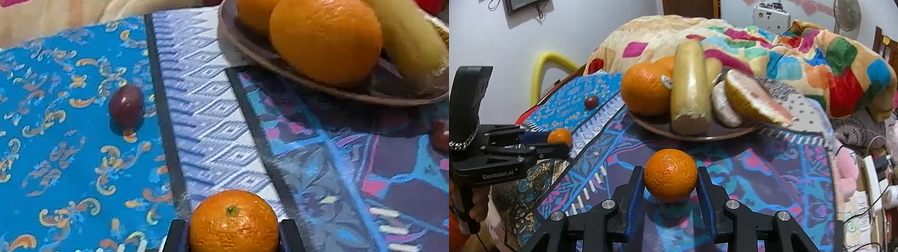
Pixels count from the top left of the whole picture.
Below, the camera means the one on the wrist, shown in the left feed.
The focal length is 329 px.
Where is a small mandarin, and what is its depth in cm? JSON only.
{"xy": [234, 248], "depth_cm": 10.6}
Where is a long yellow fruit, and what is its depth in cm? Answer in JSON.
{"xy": [389, 17], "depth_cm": 17.2}
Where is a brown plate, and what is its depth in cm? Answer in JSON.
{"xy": [341, 94], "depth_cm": 17.1}
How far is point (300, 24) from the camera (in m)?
0.16
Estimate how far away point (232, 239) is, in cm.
10.6
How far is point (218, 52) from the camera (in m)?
0.22
